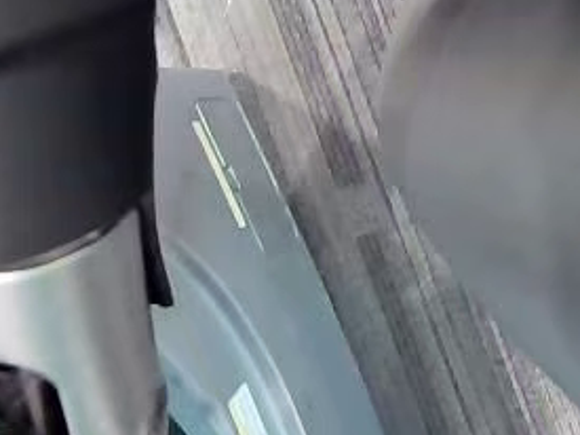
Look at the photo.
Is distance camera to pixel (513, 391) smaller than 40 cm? no
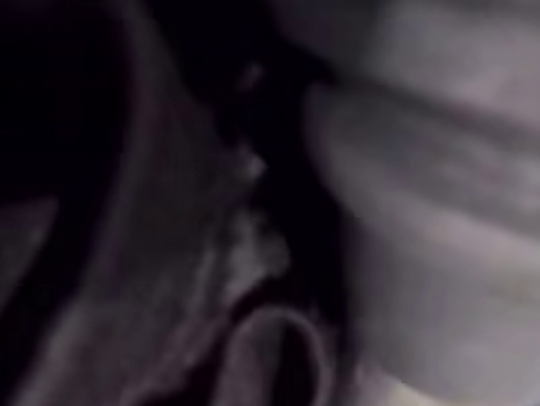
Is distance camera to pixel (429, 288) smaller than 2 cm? no
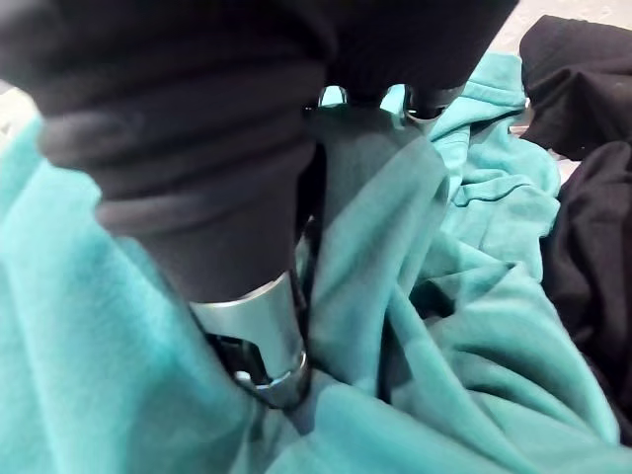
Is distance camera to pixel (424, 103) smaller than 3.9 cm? no
